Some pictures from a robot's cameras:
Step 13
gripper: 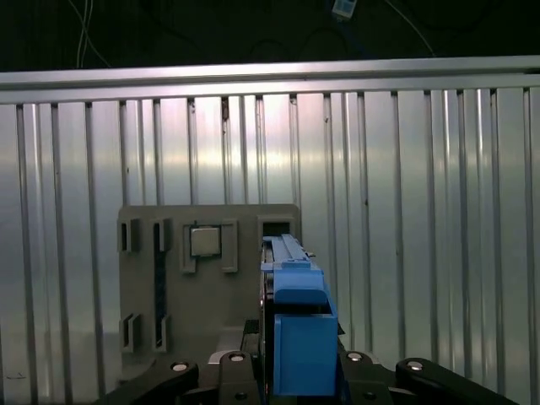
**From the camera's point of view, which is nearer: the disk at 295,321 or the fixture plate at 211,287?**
disk

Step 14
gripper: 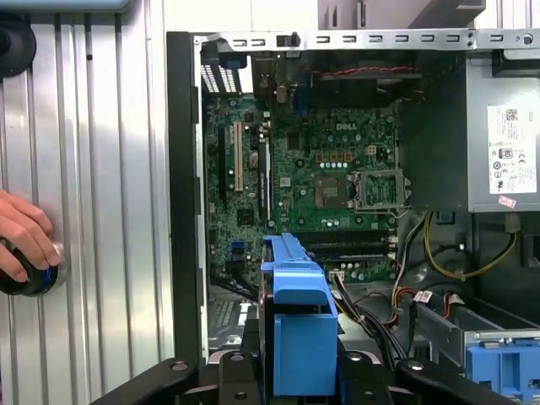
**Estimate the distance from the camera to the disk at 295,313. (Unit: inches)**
4.5

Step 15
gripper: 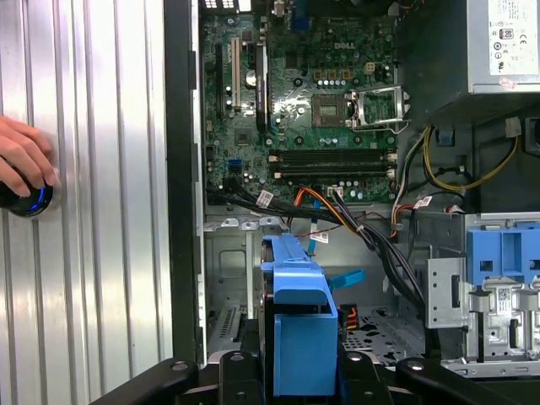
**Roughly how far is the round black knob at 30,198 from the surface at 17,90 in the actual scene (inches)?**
6.1

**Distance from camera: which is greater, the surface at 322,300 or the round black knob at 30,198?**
round black knob at 30,198

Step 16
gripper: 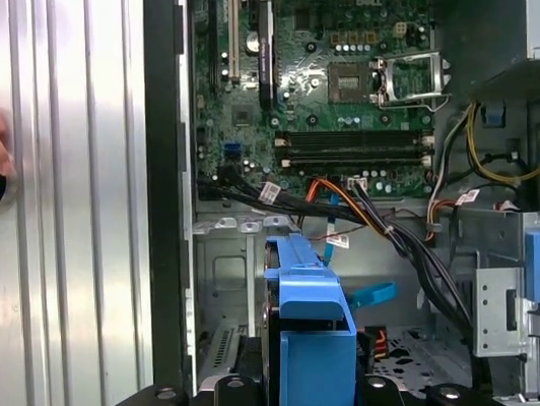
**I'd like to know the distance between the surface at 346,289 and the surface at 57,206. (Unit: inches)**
12.7

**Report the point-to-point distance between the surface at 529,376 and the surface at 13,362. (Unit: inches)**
19.1

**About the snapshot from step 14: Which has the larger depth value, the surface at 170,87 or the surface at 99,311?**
surface at 99,311

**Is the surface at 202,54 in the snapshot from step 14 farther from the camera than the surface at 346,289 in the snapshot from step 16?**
No

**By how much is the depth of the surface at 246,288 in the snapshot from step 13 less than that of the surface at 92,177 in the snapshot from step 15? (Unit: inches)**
2.3

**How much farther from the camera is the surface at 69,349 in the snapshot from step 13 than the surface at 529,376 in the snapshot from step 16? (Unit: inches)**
4.5

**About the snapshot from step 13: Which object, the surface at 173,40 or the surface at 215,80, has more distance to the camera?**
surface at 173,40

